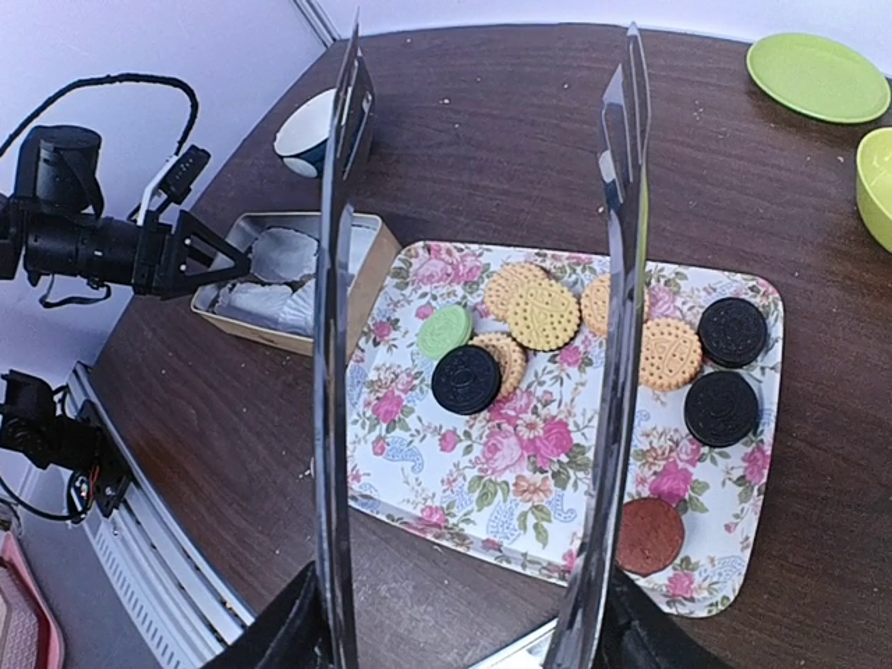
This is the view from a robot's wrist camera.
1. Ignoring the half of the frame that the dark red cookie at <651, 530> is in, which half remains to look at, right or left?
left
2. When pixel columns are numbered from the left, which object has the smaller column index, the dark red cookie at <651, 530> or the black cookie at <466, 382>?
the black cookie
